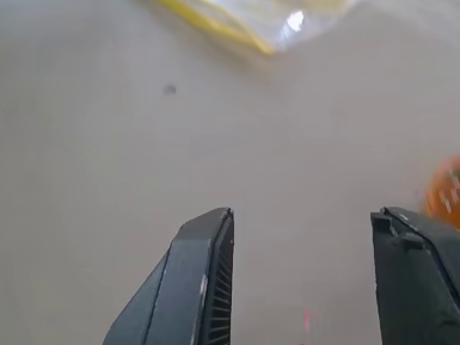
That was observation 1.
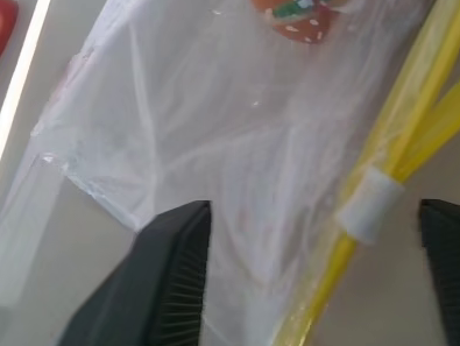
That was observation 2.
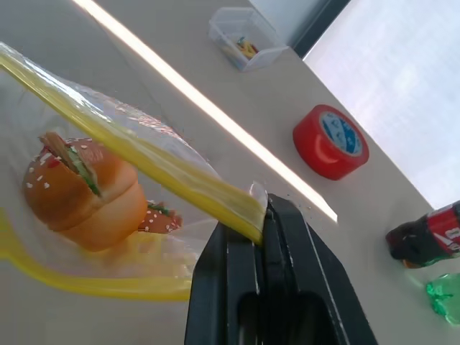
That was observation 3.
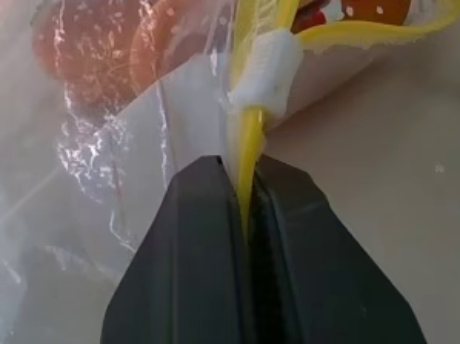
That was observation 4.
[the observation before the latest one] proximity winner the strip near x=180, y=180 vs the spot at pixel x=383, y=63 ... the strip near x=180, y=180
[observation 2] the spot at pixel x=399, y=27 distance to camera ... 120 millimetres
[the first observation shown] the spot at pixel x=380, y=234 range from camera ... 89 millimetres
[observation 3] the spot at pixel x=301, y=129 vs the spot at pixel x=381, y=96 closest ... the spot at pixel x=301, y=129
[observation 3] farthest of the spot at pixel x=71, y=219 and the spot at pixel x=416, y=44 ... the spot at pixel x=416, y=44
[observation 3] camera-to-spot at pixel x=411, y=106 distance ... 702 millimetres
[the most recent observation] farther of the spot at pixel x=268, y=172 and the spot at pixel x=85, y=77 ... the spot at pixel x=85, y=77
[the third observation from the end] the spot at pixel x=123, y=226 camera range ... 180 millimetres
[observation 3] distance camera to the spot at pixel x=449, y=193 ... 709 millimetres
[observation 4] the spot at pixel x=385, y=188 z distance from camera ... 152 millimetres
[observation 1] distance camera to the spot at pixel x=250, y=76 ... 292 millimetres
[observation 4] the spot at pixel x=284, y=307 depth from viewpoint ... 67 millimetres
